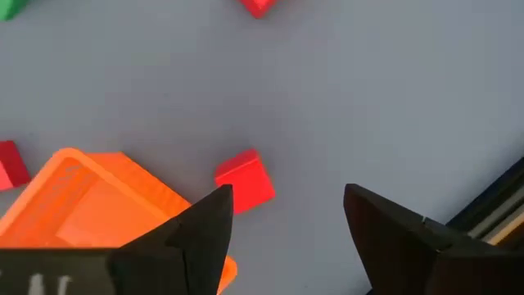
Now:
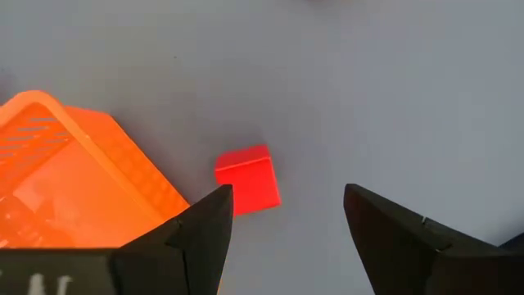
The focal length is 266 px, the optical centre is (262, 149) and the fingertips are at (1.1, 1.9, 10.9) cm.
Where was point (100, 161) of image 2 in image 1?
[123, 190]
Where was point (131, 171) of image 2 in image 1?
[148, 193]
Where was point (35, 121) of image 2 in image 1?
[68, 171]
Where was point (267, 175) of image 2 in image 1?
[260, 174]
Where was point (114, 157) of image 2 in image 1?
[133, 185]
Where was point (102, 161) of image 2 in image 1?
[125, 189]
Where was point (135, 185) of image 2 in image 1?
[154, 204]
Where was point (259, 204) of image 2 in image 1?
[256, 199]
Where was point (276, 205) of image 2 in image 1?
[271, 198]
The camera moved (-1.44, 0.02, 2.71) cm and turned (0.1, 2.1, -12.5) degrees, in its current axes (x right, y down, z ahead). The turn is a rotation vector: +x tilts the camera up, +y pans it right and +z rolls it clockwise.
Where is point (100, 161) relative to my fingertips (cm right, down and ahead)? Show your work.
In image 1: (123, 190)
Lens distortion: small
With the camera's turn undone = (123, 190) rotated by (-0.1, -2.1, 12.5) degrees = (105, 159)
Parallax in x = 105 - 100 = 5 px, too small to triangulate
Estimated depth ≈ 10.2 cm
Right of the camera = (x - centre x) × depth / focal length = (100 - 262) × 10.2 / 266 = -6.2 cm
Down from the camera = (y - centre y) × depth / focal length = (161 - 149) × 10.2 / 266 = 0.5 cm
From the fingertips = (right, down, depth) - fingertips = (-6.2, 0.5, 10.2) - (1.1, 1.9, 10.9) = (-7.3, -1.4, -0.7) cm
Would closing now pinch that exact spot? no
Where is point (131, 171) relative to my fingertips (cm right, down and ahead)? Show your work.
In image 1: (148, 193)
Lens distortion: small
With the camera's turn undone = (148, 193) rotated by (-0.1, -2.1, 12.5) degrees = (129, 167)
Parallax in y = 167 - 171 = -4 px, too small to triangulate
Estimated depth ≈ 11.5 cm
Right of the camera = (x - centre x) × depth / focal length = (131 - 262) × 11.5 / 266 = -5.7 cm
Down from the camera = (y - centre y) × depth / focal length = (171 - 149) × 11.5 / 266 = 1.0 cm
From the fingertips = (right, down, depth) - fingertips = (-5.7, 1.0, 11.5) - (1.1, 1.9, 10.9) = (-6.8, -0.9, 0.6) cm
Would closing now pinch that exact spot? no
